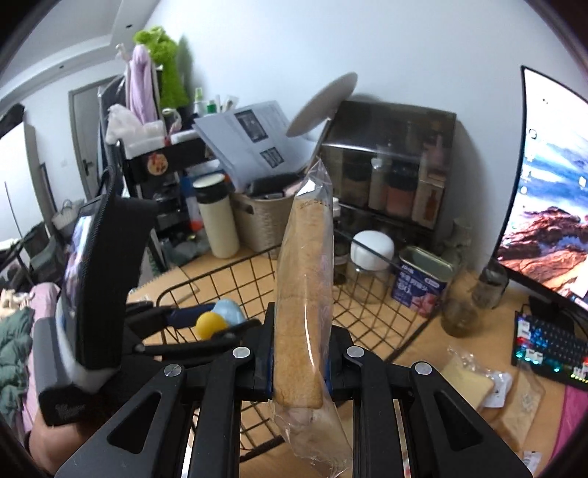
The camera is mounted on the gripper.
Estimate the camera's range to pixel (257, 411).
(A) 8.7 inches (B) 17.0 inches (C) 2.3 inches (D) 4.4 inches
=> A
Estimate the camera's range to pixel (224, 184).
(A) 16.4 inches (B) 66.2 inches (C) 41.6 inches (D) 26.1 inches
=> A
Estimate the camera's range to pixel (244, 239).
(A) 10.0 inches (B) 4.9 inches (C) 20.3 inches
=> C
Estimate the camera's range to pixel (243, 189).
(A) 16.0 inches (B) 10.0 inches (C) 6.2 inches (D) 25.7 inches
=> A
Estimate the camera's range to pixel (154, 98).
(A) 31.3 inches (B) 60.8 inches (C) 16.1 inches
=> A
